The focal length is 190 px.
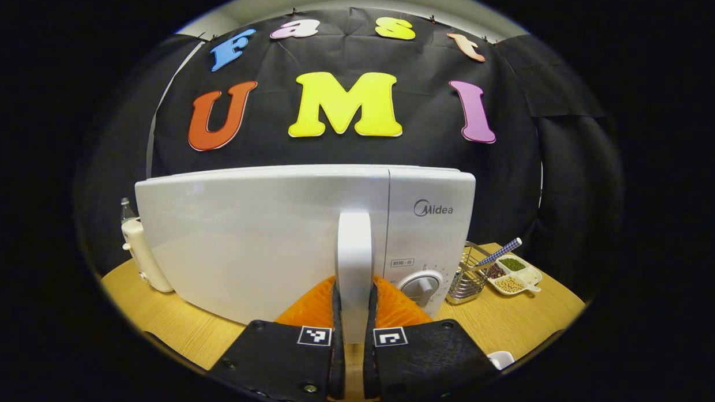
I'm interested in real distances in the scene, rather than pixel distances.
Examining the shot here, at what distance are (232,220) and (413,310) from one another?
14.4 centimetres

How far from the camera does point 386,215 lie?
123mm

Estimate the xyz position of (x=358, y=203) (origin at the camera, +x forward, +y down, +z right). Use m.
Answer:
(0.121, 0.002, 0.001)

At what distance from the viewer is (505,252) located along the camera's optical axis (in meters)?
0.197

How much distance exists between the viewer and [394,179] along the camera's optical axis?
0.386 ft

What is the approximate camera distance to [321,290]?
4.26 inches

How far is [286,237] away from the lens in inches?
4.84

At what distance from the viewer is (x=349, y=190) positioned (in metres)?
0.119

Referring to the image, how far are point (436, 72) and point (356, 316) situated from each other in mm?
750

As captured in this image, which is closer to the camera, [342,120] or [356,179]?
[356,179]

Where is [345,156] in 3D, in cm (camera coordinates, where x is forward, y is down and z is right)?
(48.2, -13.5, -3.2)

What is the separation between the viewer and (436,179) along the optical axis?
0.384ft

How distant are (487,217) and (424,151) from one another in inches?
13.43

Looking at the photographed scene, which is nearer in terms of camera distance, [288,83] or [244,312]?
[244,312]

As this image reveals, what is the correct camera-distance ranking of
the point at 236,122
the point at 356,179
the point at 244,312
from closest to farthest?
1. the point at 356,179
2. the point at 244,312
3. the point at 236,122

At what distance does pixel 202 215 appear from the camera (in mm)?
117

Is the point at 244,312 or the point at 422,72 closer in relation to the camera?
the point at 244,312

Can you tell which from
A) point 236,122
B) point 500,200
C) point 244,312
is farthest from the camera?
point 500,200

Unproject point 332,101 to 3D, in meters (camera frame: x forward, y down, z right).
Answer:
(0.462, -0.330, -0.073)

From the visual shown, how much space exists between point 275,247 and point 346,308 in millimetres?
72

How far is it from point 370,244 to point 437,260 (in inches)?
2.71

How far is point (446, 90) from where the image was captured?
45.4cm

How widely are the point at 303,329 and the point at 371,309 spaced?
0.140ft
